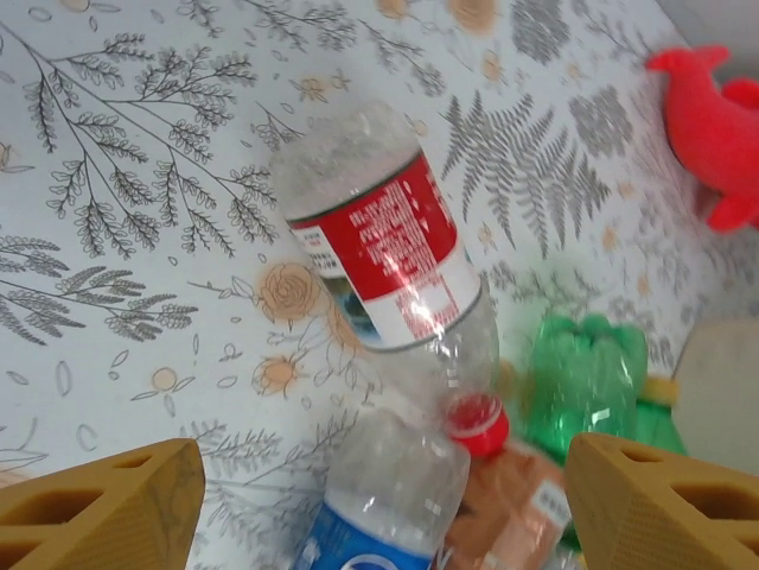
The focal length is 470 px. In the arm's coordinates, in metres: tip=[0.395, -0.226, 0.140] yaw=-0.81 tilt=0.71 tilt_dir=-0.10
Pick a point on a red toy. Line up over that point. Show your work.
Red toy: at (713, 125)
Spot straight below the gripper: (222, 368)
Error right in the image ≈ 0.358 m
Error up in the image ≈ 0.150 m
Image right, in the arm's axes = (cos(yaw), sin(yaw)) = (cos(-0.81), sin(-0.81)) = (0.689, -0.724)
Image up, in the arm's axes = (-sin(yaw), cos(yaw)) = (0.724, 0.689)
Move = error right × image right + error up × image up = 0.358 × (0.689, -0.724) + 0.150 × (0.724, 0.689) = (0.355, -0.156) m
Target = tip + move = (0.395, -0.226) + (0.355, -0.156) = (0.750, -0.382) m
Distance to move = √(0.355² + (-0.156)²) = 0.388 m
Lined up before moving (within 0.02 m)? 0.388 ≥ 0.02, so no
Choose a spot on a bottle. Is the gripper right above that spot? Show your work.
Bottle: at (396, 477)
Spot straight below the gripper: (222, 368)
Error right in the image ≈ 0.067 m
Error up in the image ≈ -0.051 m
Image right, in the arm's axes = (cos(yaw), sin(yaw)) = (cos(-0.81), sin(-0.81)) = (0.689, -0.724)
Image up, in the arm's axes = (-sin(yaw), cos(yaw)) = (0.724, 0.689)
Move = error right × image right + error up × image up = 0.067 × (0.689, -0.724) + (-0.051) × (0.724, 0.689) = (0.009, -0.084) m
Target = tip + move = (0.395, -0.226) + (0.009, -0.084) = (0.404, -0.310) m
Distance to move = √(0.009² + (-0.084)²) = 0.084 m
Lined up (within 0.02 m)? 0.084 ≥ 0.02, so no
